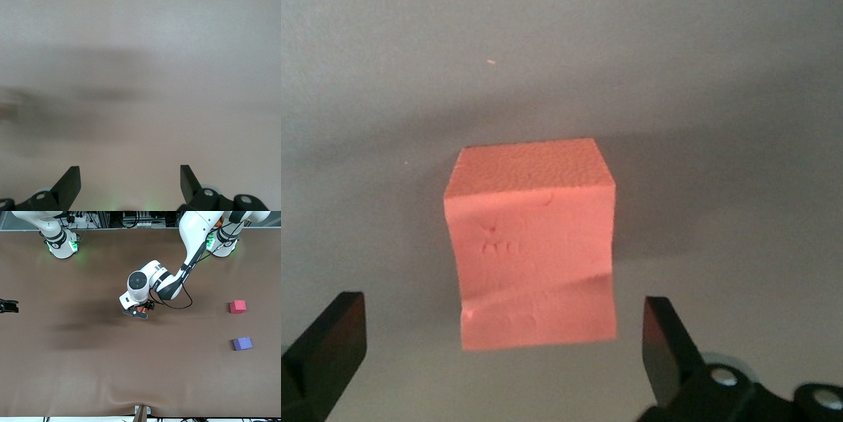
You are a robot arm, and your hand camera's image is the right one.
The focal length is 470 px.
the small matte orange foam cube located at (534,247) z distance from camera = 16.5 cm
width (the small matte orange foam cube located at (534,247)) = 5.6 cm
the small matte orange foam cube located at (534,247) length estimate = 8.1 cm
